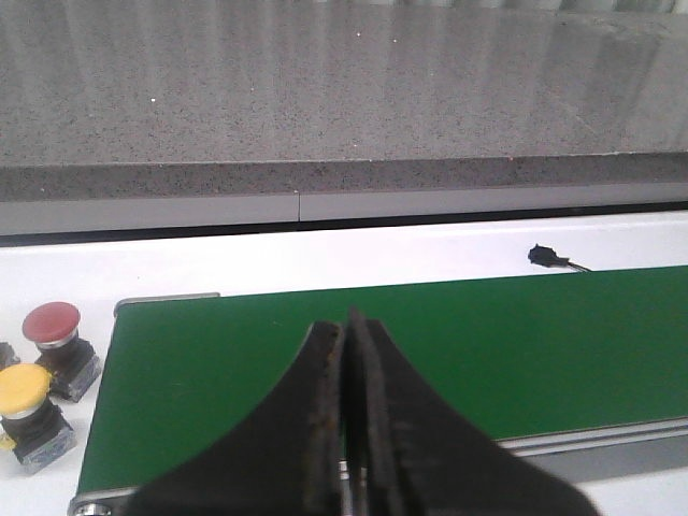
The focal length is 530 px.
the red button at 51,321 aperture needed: 4 centimeters
